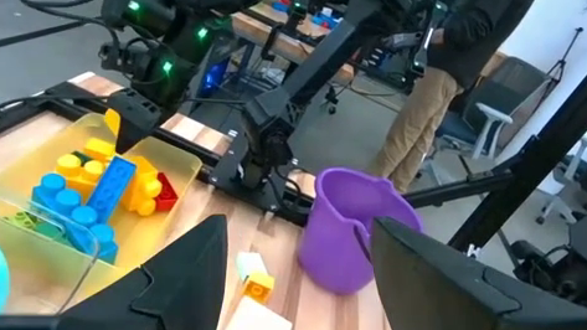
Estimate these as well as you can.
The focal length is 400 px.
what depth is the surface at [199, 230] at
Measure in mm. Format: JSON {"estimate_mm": 93}
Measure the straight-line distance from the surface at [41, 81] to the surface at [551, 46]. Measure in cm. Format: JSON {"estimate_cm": 400.0}
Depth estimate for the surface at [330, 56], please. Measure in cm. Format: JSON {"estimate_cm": 60.0}
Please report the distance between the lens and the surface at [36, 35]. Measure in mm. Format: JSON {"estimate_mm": 2601}
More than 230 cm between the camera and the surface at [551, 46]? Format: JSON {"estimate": true}
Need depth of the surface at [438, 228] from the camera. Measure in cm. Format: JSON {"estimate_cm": 270.6}
